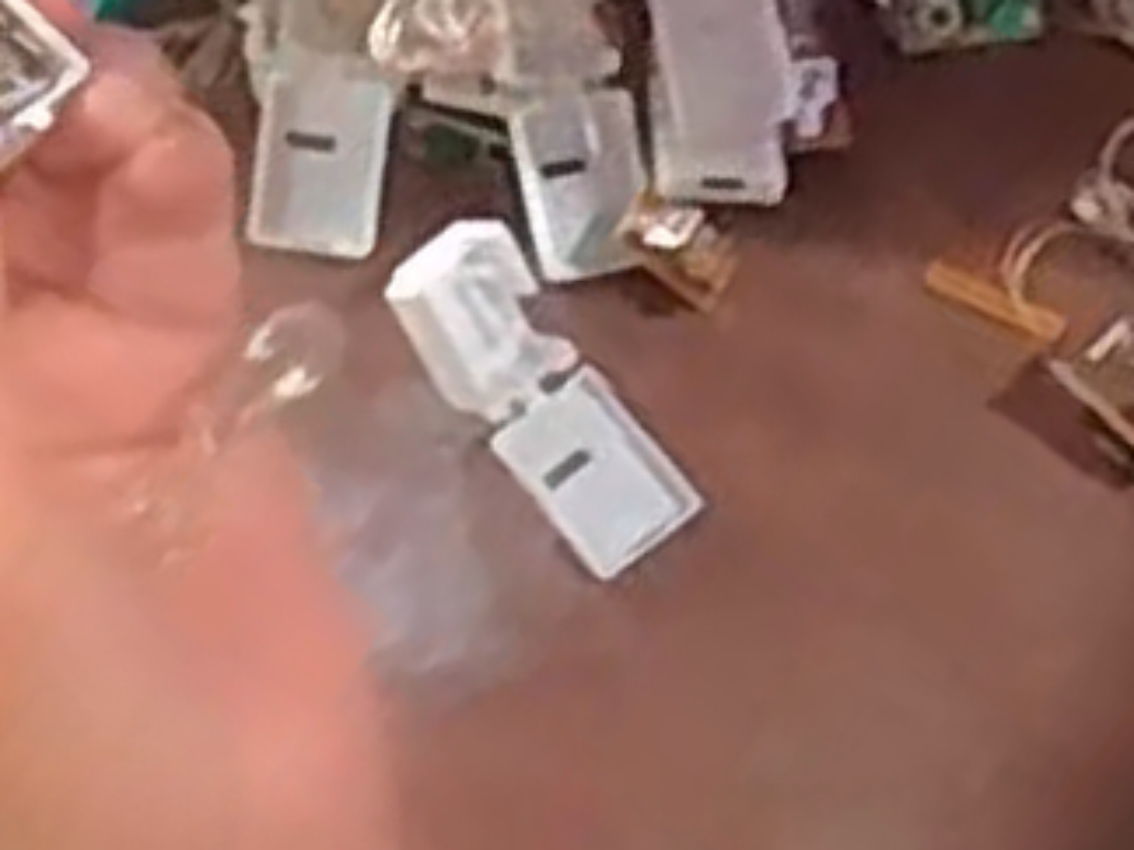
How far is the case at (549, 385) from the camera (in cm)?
36.4
